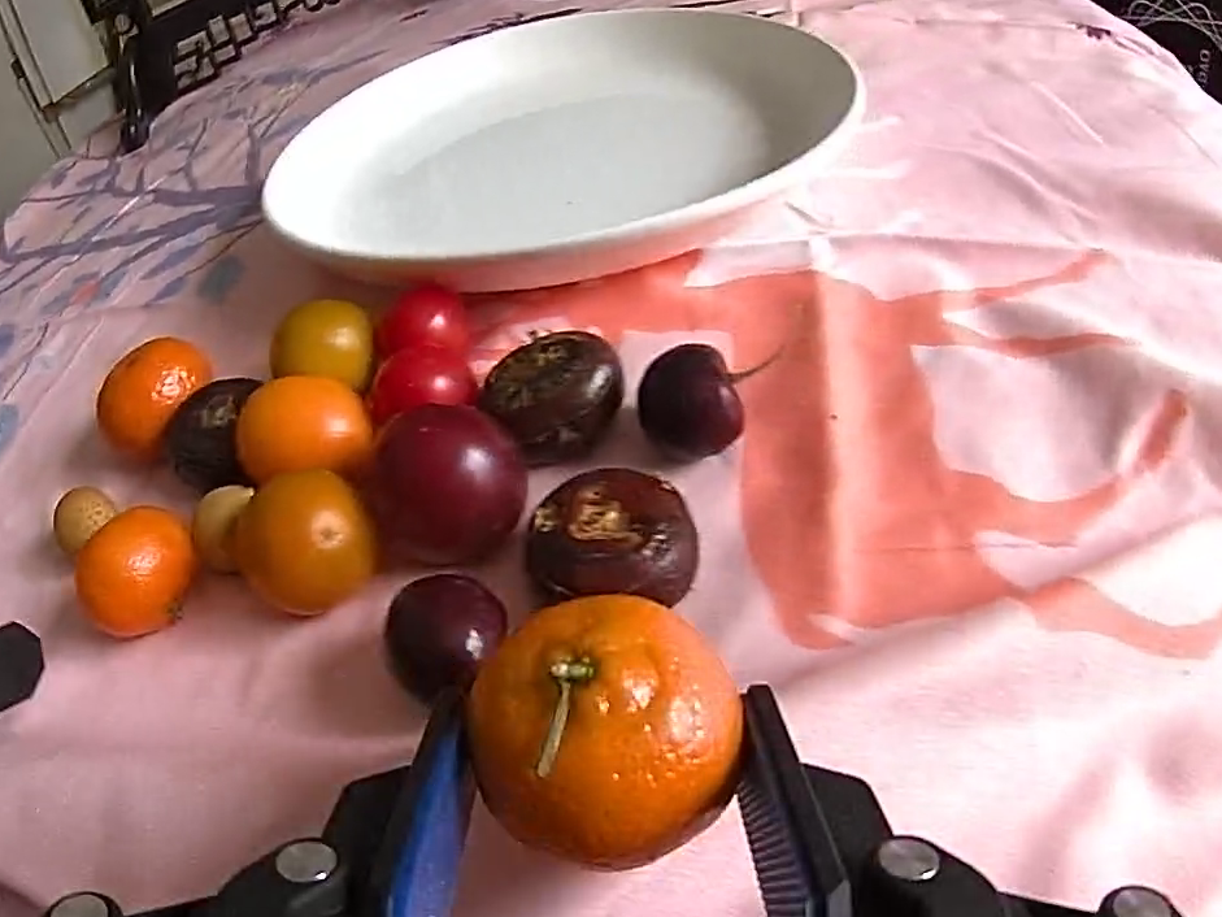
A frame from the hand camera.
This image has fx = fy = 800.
Would you mind estimating how wide the orange at 605,748 is?
A: 3.8cm B: 1.3cm C: 2.2cm
A
What is the depth value of the orange at 605,748?
A: 9.7cm B: 5.6cm C: 1.9cm D: 3.3cm
A
